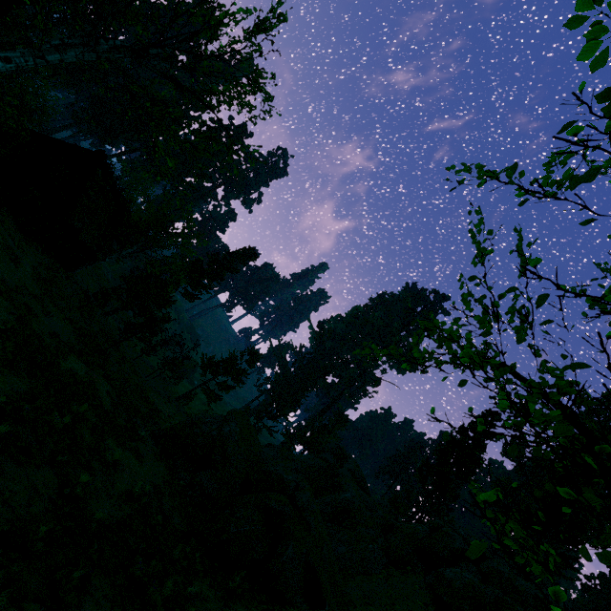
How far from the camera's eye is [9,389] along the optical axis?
26.5ft

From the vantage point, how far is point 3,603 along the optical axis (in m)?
4.05

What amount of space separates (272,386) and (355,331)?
23.5 m

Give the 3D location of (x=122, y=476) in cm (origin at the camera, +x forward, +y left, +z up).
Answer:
(1090, 652, -611)

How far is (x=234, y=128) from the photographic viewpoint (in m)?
74.7

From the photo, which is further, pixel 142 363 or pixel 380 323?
pixel 380 323

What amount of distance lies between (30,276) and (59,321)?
3.43 metres

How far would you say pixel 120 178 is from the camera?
67.2 meters

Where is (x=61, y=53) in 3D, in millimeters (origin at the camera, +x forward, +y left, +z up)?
(13211, 10548, 10878)

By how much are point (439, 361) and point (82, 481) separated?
897 centimetres

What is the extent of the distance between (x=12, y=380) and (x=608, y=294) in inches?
491

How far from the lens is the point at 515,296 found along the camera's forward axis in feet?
13.7

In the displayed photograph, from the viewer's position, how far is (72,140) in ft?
262

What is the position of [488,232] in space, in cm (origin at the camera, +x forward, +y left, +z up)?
(337, -202, 81)

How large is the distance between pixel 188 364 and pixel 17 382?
62.3m

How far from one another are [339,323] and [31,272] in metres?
59.6

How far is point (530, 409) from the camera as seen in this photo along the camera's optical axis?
2.62 meters

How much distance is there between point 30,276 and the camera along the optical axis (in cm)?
1920

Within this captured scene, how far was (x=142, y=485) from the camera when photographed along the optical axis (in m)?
11.9
